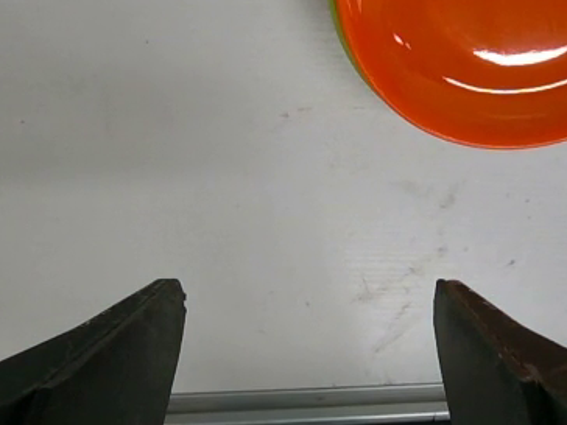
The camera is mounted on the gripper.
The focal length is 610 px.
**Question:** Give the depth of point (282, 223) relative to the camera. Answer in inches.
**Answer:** Approximately 12.1in

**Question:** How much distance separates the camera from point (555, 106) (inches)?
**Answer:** Approximately 9.5in

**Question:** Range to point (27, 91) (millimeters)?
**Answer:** Approximately 255mm

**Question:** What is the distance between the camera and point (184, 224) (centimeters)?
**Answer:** Approximately 30.5cm

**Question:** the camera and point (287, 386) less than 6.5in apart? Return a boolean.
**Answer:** False

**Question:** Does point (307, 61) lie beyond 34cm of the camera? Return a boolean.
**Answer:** False

